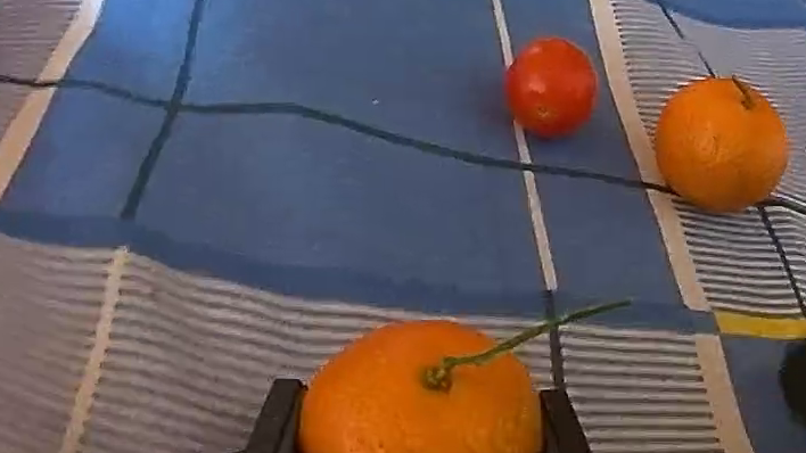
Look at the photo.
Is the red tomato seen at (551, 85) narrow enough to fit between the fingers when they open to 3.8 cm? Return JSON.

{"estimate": true}

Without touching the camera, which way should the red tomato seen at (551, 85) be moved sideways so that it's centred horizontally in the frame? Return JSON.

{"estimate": "left"}

